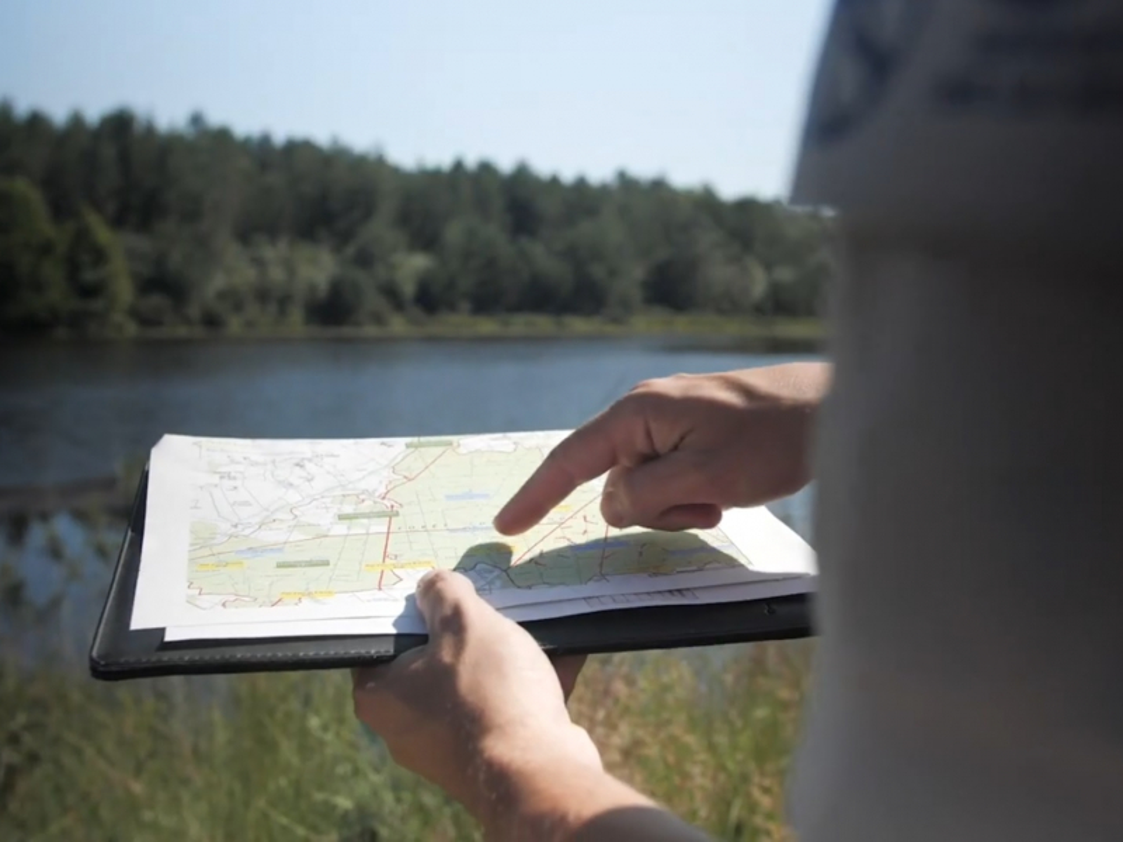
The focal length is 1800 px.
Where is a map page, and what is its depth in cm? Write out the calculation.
Location: (402, 532)
Edges: (149, 526), (812, 555)
Size in pixels = √((812 − 149)² + (555 − 526)²) = 664 px
Real size ≈ 30.3 cm
Distance = focal length × real size ÷ size in pixels = 1800 × 30.3 ÷ 664 = 82.1 cm
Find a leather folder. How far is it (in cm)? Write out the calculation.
Location: (365, 650)
Edges: (96, 633), (809, 627)
Size in pixels = √((809 − 96)² + (633 − 627)²) = 713 px
Real size ≈ 29.1 cm
Distance = focal length × real size ÷ size in pixels = 1800 × 29.1 ÷ 713 = 73.5 cm
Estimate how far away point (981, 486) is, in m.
0.401
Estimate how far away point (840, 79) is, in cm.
40.0
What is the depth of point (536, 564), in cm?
79.9
